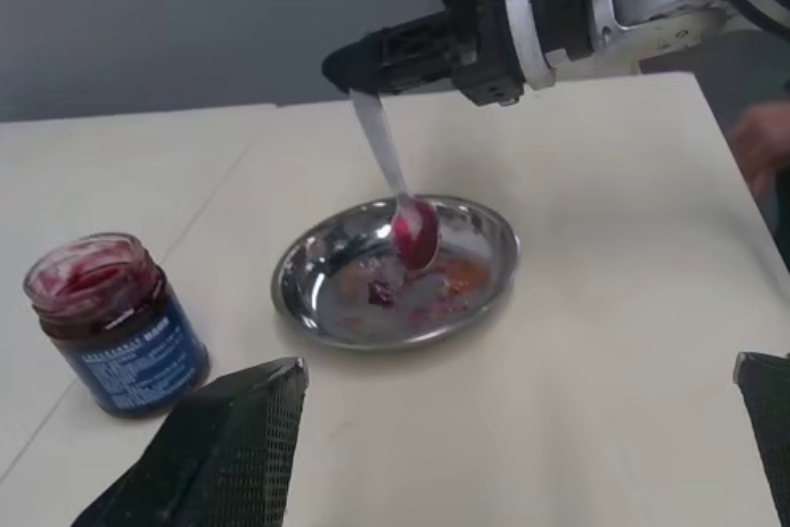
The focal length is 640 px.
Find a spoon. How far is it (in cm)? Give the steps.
Position in the image: (413, 225)
Edges: (376, 96), (426, 267)
Span in the image = sqrt((426 - 376)**2 + (267 - 96)**2) = 178 px
True span ~ 9.7 cm
Depth = focal length * true span / span in the image = 640 * 9.7 / 178 = 34.9 cm
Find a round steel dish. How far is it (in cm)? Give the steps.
Position in the image: (341, 285)
Edges: (273, 283), (516, 264)
Span in the image = sqrt((516 - 273)**2 + (283 - 264)**2) = 244 px
True span ~ 13.5 cm
Depth = focal length * true span / span in the image = 640 * 13.5 / 244 = 35.4 cm
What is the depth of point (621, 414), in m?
0.285
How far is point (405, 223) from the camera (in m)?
0.348
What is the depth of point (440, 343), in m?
0.331
